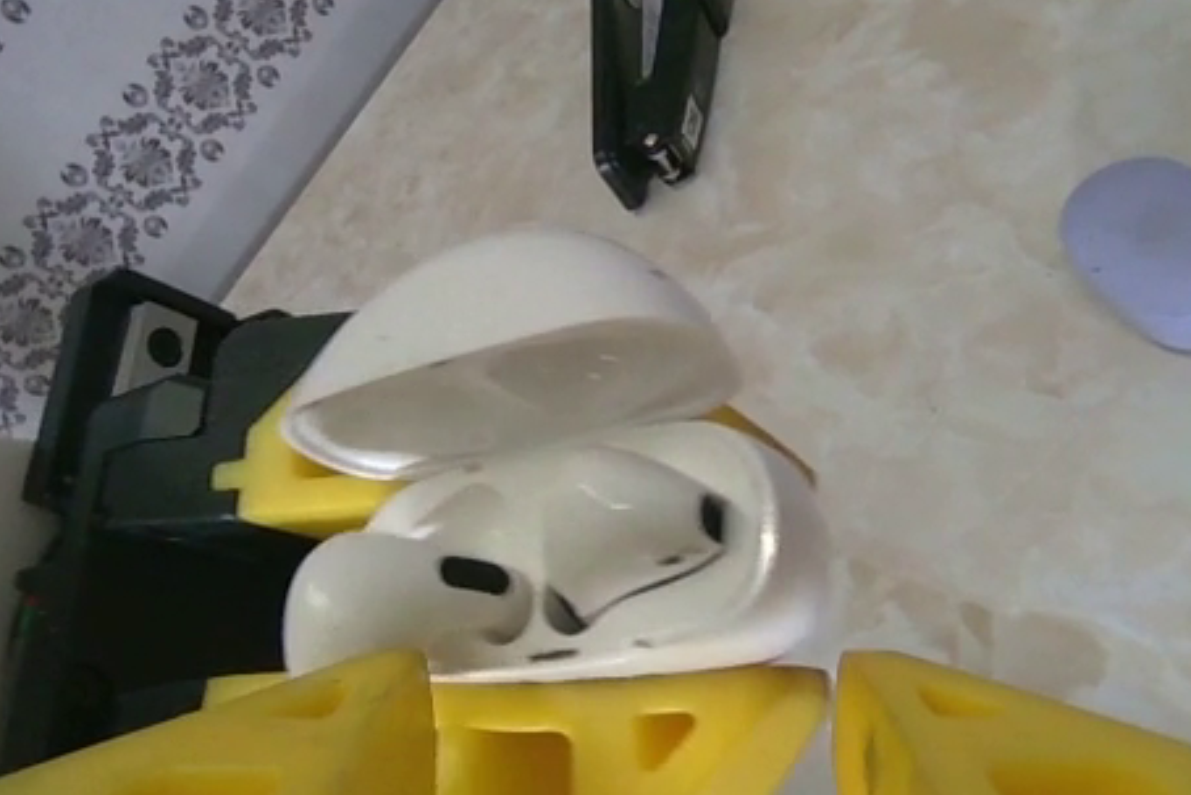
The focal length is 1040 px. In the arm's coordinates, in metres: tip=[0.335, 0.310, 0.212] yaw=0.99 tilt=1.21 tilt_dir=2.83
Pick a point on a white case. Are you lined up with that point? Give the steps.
White case: pixel (549, 360)
Spot straight below the gripper: (671, 720)
Offset right in the image ≈ 0.006 m, after correcting for the viewing angle (in raw pixels, the point is left of the landing spot)
Offset up in the image ≈ 0.024 m
Image right, in the arm's axes = (cos(yaw), sin(yaw)) = (cos(0.99), sin(0.99)) = (0.549, 0.836)
Image up, in the arm's axes = (-sin(yaw), cos(yaw)) = (-0.836, 0.549)
Move = offset right · image right + offset up · image up = 0.006 · (0.549, 0.836) + 0.024 · (-0.836, 0.549) = (-0.017, 0.018) m
Goal = tip + move = (0.335, 0.310) + (-0.017, 0.018) = (0.318, 0.328) m
Length of the move = √((-0.017)² + 0.018²) = 0.025 m
Lined up (within 0.02 m)? 0.025 ≥ 0.02, so no
